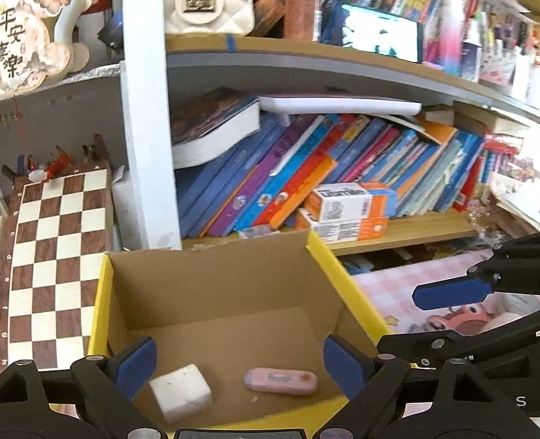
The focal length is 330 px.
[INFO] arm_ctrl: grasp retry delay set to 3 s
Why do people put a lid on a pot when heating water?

A lid traps heat and steam, so the water boils faster.

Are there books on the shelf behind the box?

Yes, a row of them.

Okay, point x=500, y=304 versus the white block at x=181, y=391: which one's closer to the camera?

The white block at x=181, y=391

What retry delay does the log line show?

The grasp retry delay is set to 3 s.

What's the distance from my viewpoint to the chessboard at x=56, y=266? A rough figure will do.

31 cm

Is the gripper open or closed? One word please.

Open

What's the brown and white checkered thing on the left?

A chessboard.

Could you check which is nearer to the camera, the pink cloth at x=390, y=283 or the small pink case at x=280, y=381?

The small pink case

